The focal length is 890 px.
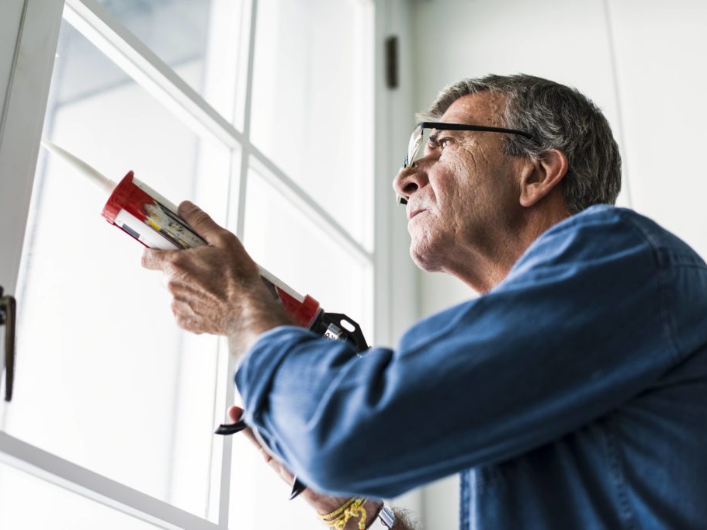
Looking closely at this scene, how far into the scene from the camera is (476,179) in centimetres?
131

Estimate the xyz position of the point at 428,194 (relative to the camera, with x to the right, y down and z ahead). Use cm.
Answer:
(11, -11, 133)

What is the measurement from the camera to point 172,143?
4.90 ft

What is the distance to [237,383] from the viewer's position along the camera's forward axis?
2.96 feet

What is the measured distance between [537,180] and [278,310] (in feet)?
1.67

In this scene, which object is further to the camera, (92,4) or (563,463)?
(92,4)

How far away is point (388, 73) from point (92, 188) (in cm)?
119

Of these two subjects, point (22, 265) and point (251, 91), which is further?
point (251, 91)

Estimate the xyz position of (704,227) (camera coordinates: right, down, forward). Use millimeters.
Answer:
(738, -78, 1878)

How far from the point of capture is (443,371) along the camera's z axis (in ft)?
2.72

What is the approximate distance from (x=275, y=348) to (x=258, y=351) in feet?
0.06

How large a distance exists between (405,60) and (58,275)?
142cm

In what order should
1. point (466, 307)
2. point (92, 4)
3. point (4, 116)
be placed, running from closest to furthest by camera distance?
point (466, 307), point (4, 116), point (92, 4)

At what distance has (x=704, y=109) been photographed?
196cm

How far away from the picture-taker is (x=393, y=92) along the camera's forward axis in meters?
2.30

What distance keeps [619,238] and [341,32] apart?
1424 mm

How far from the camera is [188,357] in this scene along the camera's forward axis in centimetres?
144

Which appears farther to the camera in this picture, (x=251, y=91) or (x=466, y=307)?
(x=251, y=91)

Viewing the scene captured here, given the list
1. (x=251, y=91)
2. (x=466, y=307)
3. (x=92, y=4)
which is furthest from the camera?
(x=251, y=91)

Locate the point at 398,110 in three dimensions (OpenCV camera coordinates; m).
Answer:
(0.12, -0.40, 2.29)

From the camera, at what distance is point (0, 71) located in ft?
3.40

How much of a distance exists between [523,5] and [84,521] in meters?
1.72

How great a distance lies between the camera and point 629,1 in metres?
2.14
